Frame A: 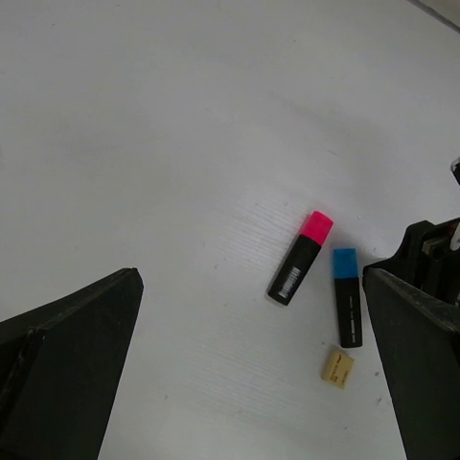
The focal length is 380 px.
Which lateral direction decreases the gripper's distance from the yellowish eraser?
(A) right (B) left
(A) right
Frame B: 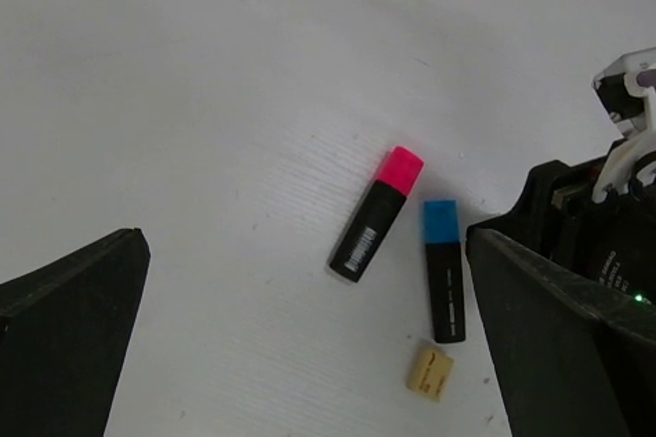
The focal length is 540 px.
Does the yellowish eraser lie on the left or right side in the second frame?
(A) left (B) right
(B) right
